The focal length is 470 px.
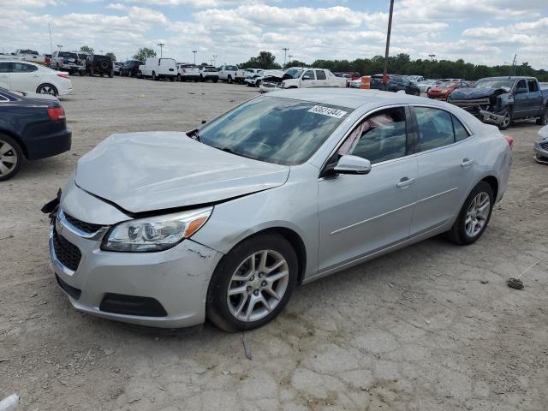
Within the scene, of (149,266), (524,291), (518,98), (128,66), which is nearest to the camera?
(149,266)

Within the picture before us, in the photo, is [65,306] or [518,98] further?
[518,98]

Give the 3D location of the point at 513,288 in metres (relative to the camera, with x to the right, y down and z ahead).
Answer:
(2.11, 0.73, 4.14)

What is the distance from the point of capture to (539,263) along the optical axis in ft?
15.4

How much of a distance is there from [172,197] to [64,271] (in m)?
0.86

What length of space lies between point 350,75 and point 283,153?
52912 millimetres

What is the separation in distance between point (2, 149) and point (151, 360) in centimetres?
478

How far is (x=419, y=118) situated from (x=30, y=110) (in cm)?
513

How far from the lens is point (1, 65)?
1587 cm

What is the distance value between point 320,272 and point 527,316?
5.55 feet

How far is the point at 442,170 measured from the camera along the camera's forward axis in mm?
4246

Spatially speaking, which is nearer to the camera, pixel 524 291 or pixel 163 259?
pixel 163 259

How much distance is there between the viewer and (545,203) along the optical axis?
690 cm

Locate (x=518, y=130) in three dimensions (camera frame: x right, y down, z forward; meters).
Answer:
(8.17, -2.51, 15.73)

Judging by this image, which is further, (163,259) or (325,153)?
(325,153)

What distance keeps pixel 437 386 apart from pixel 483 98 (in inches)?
561

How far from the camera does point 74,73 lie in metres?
41.1

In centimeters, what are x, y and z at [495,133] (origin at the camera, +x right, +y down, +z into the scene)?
(238, -78, 506)

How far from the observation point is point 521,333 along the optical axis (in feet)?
11.3

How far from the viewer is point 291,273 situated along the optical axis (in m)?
3.27

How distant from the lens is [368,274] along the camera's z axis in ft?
13.9

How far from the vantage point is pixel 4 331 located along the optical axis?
3064mm

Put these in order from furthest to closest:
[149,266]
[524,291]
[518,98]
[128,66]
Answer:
[128,66], [518,98], [524,291], [149,266]
